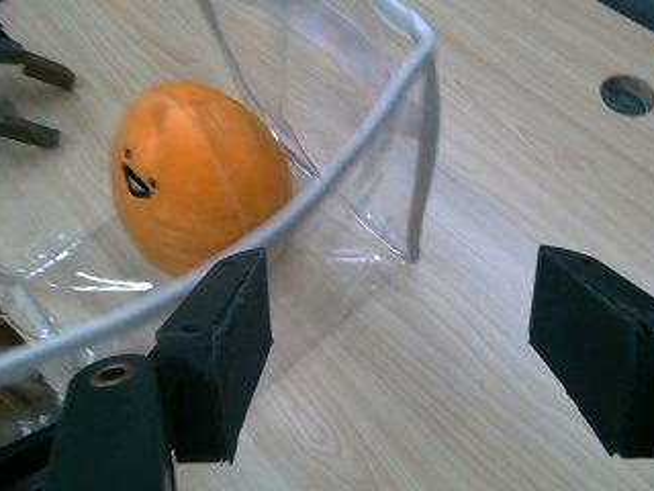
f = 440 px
What's the straight distance from the spot at pixel column 575, row 91 over to the spot at pixel column 234, row 303, in inches? Answer: 16.8 in
Could you estimate how far the spot at pixel column 234, row 303 is from the camera, in inches? Answer: 3.1 in
The spot at pixel column 166, row 373 is less than 1.4 in from camera, true? (Y/N) Answer: N
